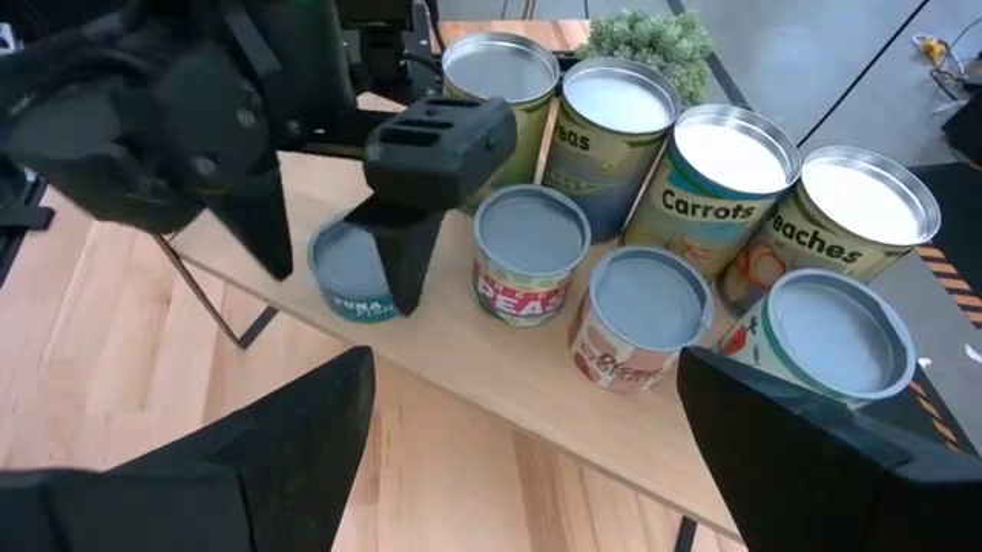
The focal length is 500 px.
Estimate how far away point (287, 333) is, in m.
0.446
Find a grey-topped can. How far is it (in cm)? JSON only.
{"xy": [820, 335], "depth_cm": 22.5}
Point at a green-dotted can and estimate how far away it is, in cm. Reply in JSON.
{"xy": [499, 66], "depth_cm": 28.2}
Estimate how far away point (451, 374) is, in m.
0.282
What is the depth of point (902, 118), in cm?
214.3
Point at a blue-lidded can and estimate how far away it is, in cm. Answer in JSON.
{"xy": [342, 253], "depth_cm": 28.2}
